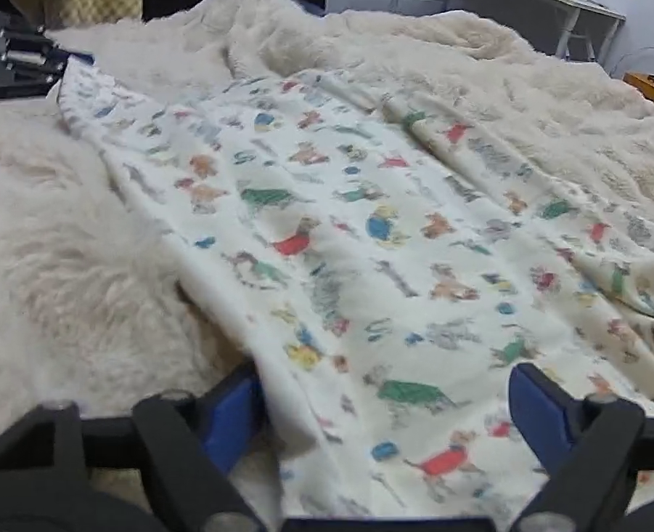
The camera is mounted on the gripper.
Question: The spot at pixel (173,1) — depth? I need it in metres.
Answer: 1.741m

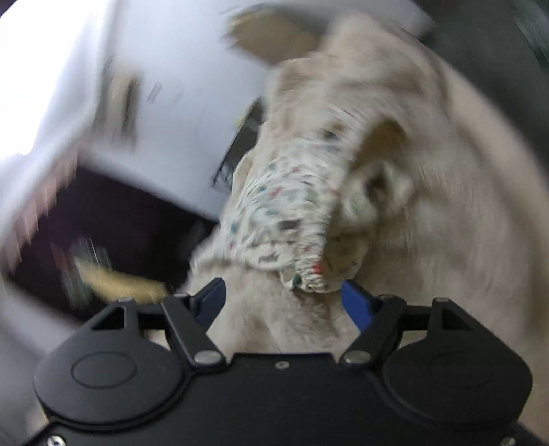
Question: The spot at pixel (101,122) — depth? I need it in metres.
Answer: 2.506m

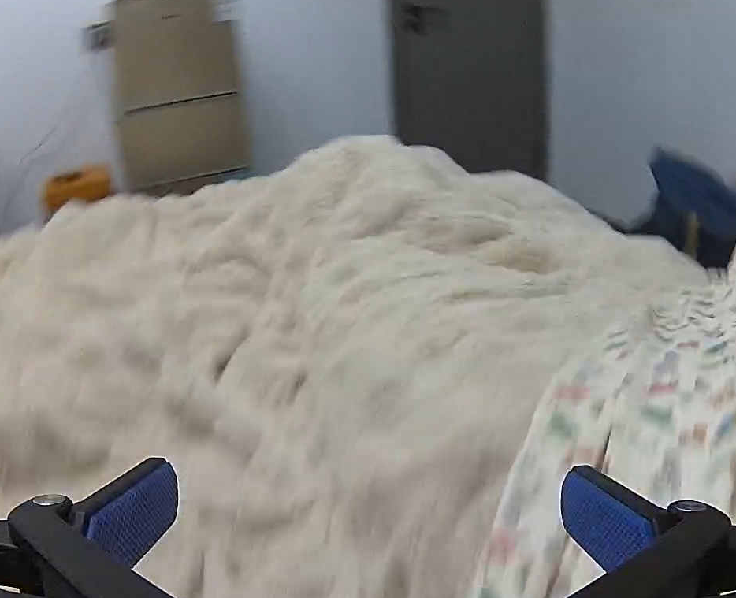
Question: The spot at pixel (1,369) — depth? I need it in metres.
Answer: 0.616m

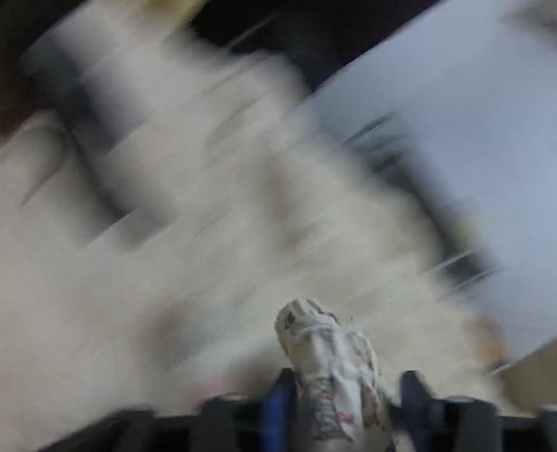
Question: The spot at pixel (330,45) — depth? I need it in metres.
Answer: 2.193m

